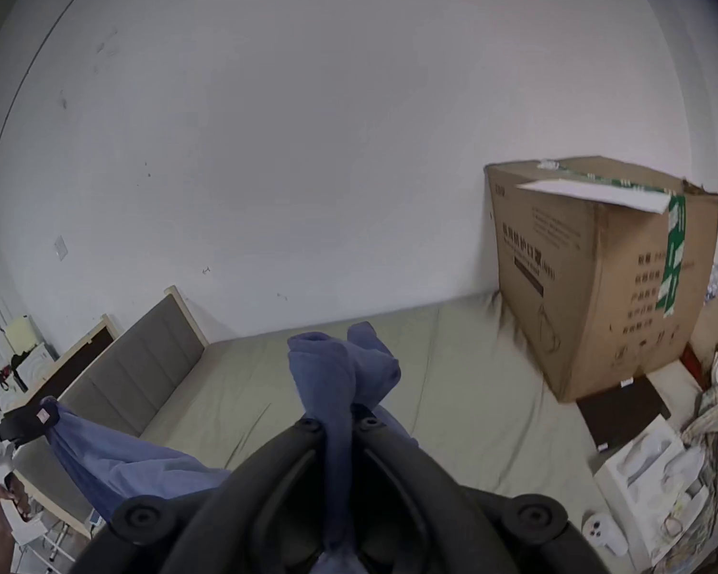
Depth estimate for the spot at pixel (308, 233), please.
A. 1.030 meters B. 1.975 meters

A.

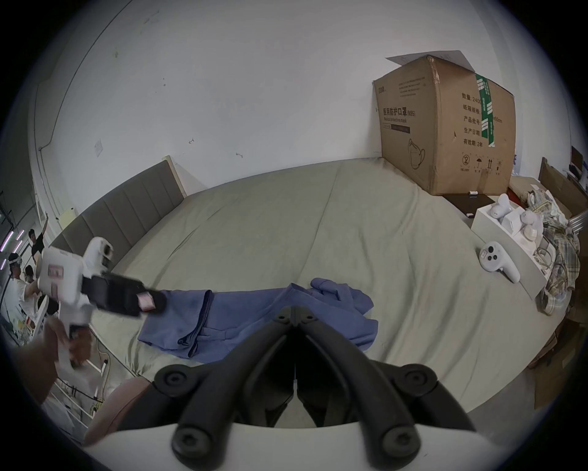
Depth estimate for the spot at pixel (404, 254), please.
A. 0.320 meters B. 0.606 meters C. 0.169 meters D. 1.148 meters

A.

